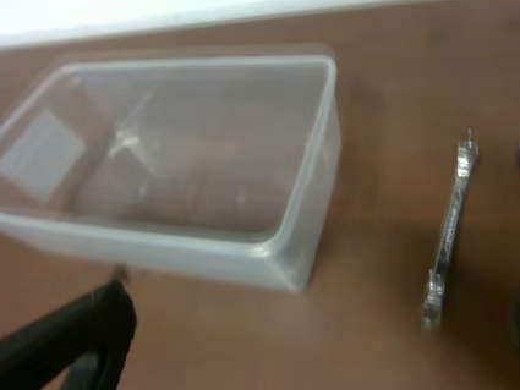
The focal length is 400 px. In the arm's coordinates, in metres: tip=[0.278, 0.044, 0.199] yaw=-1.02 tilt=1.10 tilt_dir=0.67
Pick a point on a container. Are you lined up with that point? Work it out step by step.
Container: at (156, 165)
Spot straight below the gripper: below the image
Error right in the image ≈ -0.234 m
Error up in the image ≈ 0.239 m
Image right, in the arm's axes = (cos(yaw), sin(yaw)) = (cos(-1.02), sin(-1.02)) = (0.523, -0.852)
Image up, in the arm's axes = (-sin(yaw), cos(yaw)) = (0.852, 0.523)
Move = error right * image right + error up * image up = -0.234 * (0.523, -0.852) + 0.239 * (0.852, 0.523) = (0.081, 0.324) m
Goal = tip + move = (0.278, 0.044) + (0.081, 0.324) = (0.359, 0.368) m
Distance to move = sqrt(0.081^2 + 0.324^2) = 0.334 m
Lined up (within 0.02 m)? 0.334 >= 0.02, so no
